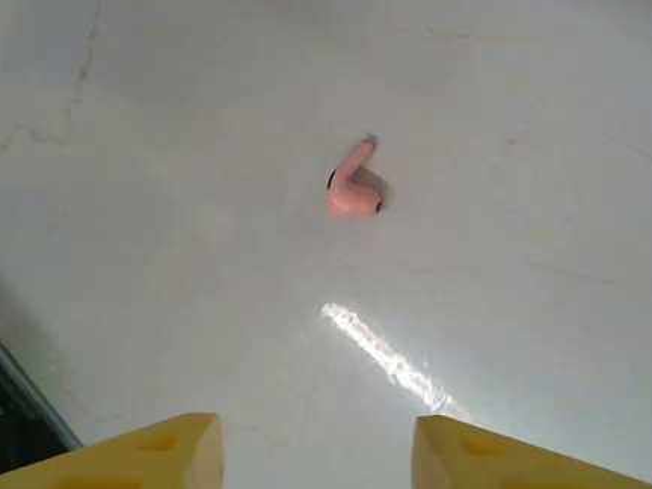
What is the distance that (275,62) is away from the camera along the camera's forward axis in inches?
10.20

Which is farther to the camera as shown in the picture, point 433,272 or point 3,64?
point 3,64

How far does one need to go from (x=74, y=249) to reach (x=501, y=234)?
247 millimetres

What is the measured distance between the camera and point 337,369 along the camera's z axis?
0.853 ft

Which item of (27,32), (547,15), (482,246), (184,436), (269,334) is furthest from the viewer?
(27,32)

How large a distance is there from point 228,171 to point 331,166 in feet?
0.184

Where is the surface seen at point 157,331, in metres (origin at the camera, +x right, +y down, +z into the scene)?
(-0.090, 0.046, 0.315)

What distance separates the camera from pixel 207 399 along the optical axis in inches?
11.86

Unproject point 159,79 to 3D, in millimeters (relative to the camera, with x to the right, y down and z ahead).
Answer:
(-85, -84, 295)

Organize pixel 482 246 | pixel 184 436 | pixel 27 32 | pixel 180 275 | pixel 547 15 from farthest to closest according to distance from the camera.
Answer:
pixel 27 32
pixel 180 275
pixel 482 246
pixel 547 15
pixel 184 436

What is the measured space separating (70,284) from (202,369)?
111 millimetres

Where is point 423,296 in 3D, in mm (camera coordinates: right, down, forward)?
(38, 20, 236)

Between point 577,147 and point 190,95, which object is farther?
point 190,95

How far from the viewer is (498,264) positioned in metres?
0.219

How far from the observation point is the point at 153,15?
11.54 inches

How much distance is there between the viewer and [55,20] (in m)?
0.332

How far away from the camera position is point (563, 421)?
0.214m

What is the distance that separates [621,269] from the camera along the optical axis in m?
0.199

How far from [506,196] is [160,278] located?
0.183 m

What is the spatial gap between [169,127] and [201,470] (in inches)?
9.50

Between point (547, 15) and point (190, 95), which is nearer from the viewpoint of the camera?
point (547, 15)

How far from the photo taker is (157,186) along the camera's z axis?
304 mm

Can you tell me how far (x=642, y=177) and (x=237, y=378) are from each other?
0.640ft
